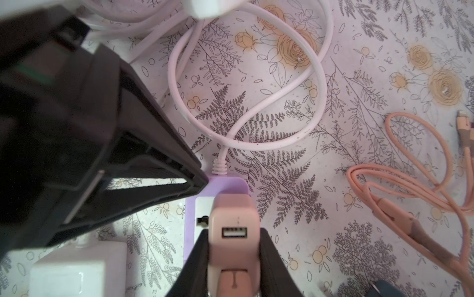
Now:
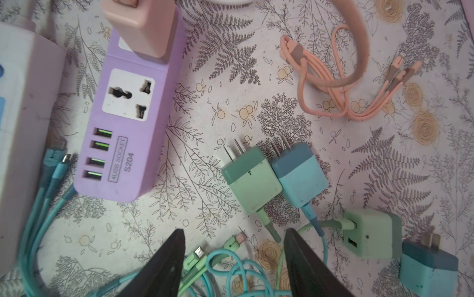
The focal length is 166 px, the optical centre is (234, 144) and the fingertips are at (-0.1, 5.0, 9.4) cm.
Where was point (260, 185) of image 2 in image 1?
out of view
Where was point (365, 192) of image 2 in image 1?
out of view
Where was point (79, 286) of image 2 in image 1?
out of view
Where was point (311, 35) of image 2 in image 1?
[370, 146]
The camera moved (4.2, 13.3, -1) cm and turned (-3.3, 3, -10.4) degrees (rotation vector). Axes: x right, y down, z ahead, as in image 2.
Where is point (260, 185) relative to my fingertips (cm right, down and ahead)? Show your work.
Same point in image 1: out of view, so can't triangulate
Depth ≈ 14.8 cm
Right of the camera ≈ 2.3 cm
Down from the camera ≈ 3.4 cm
Offset = (right, down, depth) - fingertips = (2.3, 3.4, 14.8) - (-0.1, 5.0, 9.4) = (2.4, -1.6, 5.4) cm
Between the fingers? no
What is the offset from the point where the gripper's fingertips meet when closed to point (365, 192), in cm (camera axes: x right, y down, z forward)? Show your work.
Same point in image 1: out of view, so can't triangulate
Depth ≈ 19.3 cm
Right of the camera ≈ 15.2 cm
Down from the camera ≈ 5.2 cm
Offset = (right, down, depth) - fingertips = (15.2, 5.2, 19.3) - (-0.1, 5.0, 9.4) = (15.3, 0.2, 9.9) cm
Between the fingers? no
